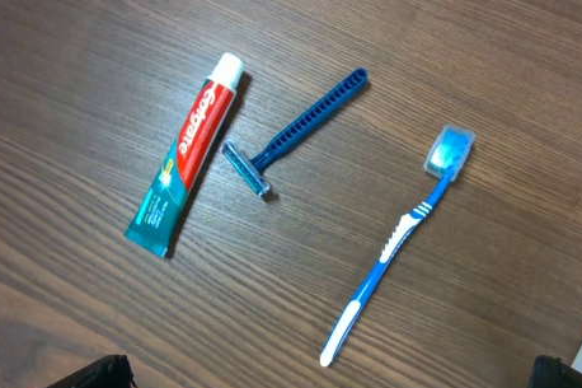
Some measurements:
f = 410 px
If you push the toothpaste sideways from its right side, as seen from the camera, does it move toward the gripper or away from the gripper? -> away from the gripper
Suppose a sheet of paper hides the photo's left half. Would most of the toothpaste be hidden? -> yes
